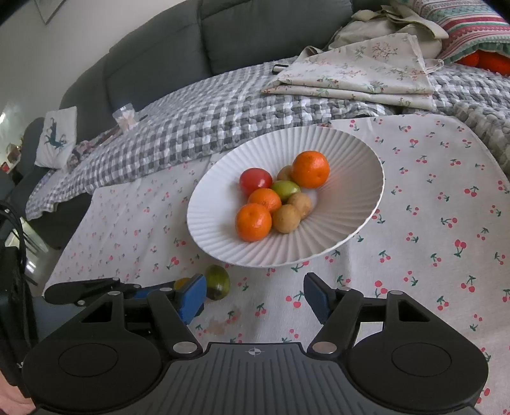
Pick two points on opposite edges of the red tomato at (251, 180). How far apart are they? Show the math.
True size ~ 3.6 cm
Endpoints: (240, 186), (269, 173)
Size in pixels = sqrt((269 - 240)**2 + (186 - 173)**2) = 32 px
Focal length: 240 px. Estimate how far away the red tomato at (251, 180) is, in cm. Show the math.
Depth = focal length * true size / size in pixels = 240 * 3.6 / 32 = 27.0 cm
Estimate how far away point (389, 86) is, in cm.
29.2
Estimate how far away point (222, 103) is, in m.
0.44
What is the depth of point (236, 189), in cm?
29.3
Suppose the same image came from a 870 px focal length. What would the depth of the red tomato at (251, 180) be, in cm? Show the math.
Depth = focal length * true size / size in pixels = 870 * 3.6 / 32 = 97.9 cm
